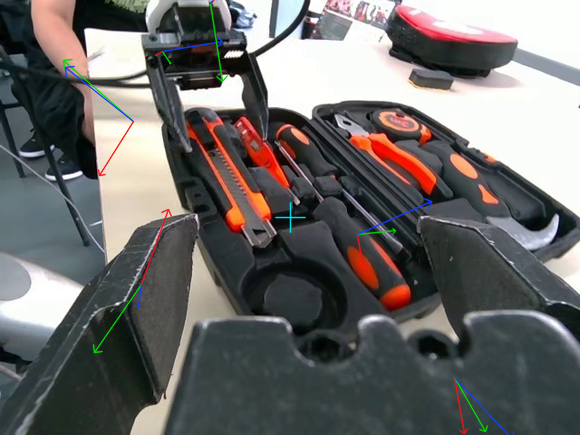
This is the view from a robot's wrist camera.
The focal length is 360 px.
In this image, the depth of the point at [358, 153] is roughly 0.312 meters.
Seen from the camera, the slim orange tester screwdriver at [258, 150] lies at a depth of 0.303 meters.
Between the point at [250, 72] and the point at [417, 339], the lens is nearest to the point at [417, 339].
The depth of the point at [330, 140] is 0.325 meters.
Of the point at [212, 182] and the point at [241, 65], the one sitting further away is the point at [241, 65].
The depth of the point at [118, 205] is 0.272 meters.
